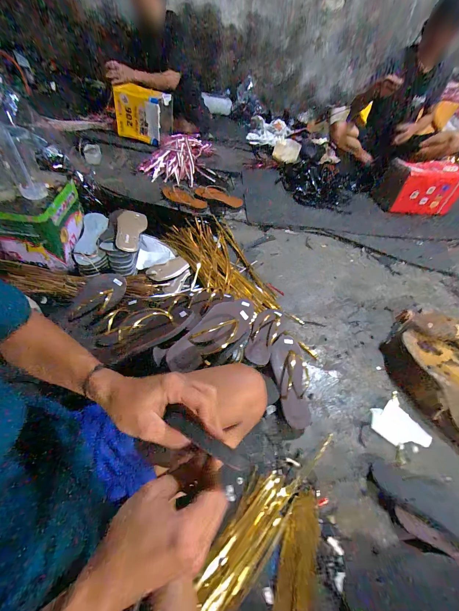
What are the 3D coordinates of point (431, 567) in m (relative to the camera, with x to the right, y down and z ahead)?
(0.378, 0.492, 0.461)

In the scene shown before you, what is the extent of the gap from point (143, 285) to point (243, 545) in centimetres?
68.9

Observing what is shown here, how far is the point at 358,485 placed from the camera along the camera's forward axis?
0.550 meters

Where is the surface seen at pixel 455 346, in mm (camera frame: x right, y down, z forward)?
(706, 128, 769)

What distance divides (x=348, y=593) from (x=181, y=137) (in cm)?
165.6

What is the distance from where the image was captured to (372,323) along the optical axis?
0.866 meters

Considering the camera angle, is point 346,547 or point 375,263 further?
point 375,263

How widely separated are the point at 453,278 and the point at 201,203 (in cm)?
124.4

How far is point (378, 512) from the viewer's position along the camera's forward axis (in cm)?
52.2

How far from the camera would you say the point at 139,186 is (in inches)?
51.51

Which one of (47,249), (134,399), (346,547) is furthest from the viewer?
(47,249)

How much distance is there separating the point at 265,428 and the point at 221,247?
2.289ft

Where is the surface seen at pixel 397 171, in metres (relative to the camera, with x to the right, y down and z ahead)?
(0.920, -0.735, 1.347)

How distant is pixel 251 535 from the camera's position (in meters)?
0.466

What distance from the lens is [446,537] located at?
495 mm

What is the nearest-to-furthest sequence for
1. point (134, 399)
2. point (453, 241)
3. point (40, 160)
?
point (134, 399)
point (40, 160)
point (453, 241)

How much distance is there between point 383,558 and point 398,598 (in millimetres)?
49

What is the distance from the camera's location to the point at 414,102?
1.493 metres

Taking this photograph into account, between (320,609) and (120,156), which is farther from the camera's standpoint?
(120,156)

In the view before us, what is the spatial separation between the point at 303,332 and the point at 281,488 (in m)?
0.433

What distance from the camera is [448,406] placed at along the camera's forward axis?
0.626m

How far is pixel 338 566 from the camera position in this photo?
466mm

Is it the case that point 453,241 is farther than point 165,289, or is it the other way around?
point 453,241
